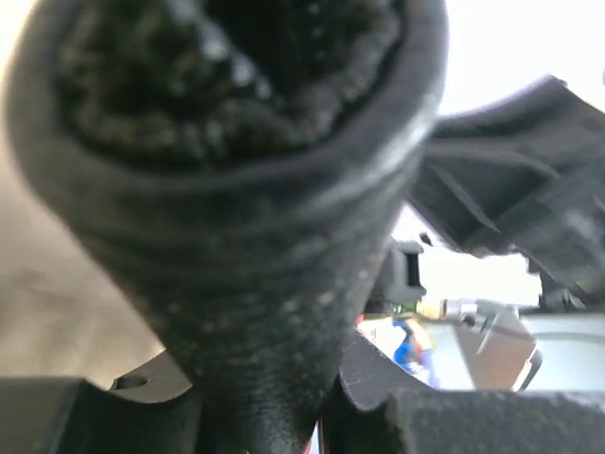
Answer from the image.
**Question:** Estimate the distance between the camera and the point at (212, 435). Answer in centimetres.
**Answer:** about 7.4 centimeters

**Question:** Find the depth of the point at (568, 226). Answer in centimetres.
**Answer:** about 23.6 centimeters

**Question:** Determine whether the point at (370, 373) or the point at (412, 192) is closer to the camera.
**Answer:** the point at (370, 373)

